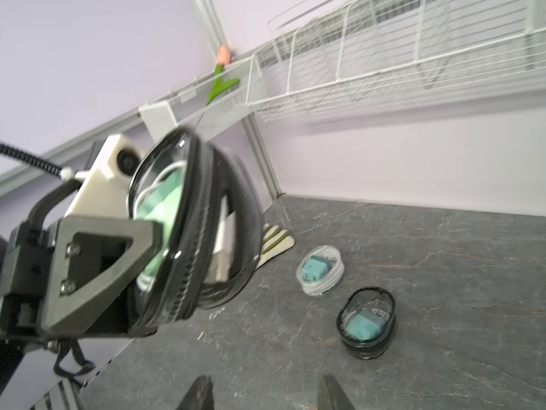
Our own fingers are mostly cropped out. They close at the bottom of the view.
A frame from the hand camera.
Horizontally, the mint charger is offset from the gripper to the left.
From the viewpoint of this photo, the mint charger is 15 cm away.
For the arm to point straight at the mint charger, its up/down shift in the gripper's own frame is 3 cm up.
